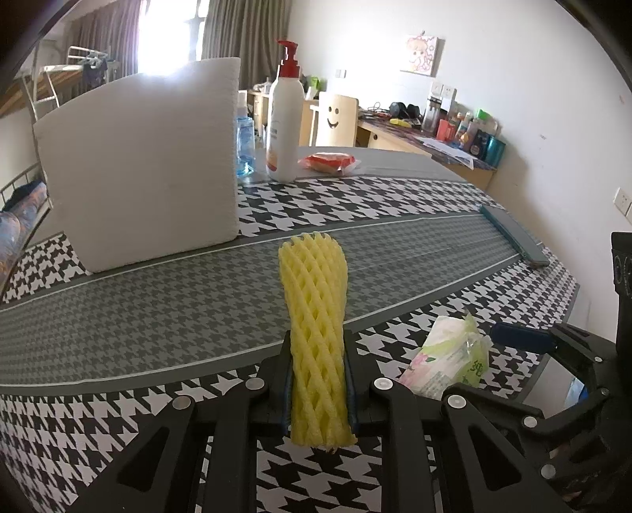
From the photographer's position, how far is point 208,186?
0.545 feet

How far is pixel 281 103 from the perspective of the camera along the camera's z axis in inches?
9.44

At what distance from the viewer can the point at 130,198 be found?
13.9 cm

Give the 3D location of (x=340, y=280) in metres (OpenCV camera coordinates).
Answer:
(0.012, 0.003, 0.126)

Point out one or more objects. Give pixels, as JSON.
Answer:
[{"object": "foam net", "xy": [316, 315]}]

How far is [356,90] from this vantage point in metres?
1.56

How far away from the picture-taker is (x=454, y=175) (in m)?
0.50

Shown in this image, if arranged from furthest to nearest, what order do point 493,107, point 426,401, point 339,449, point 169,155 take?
point 493,107 → point 169,155 → point 339,449 → point 426,401

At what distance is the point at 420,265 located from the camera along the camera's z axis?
22.6 centimetres

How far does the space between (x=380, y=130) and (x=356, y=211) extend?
2.473 ft

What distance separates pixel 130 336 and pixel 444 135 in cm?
133.2

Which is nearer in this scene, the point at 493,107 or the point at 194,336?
the point at 194,336

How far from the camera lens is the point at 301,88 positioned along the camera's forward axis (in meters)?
0.24

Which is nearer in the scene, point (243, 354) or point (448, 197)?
point (243, 354)

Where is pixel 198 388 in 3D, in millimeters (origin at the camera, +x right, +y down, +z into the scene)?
(-70, 67, 121)

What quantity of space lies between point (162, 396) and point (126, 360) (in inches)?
1.58

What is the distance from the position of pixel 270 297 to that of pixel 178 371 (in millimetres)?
85

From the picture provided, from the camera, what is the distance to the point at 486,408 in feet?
0.25
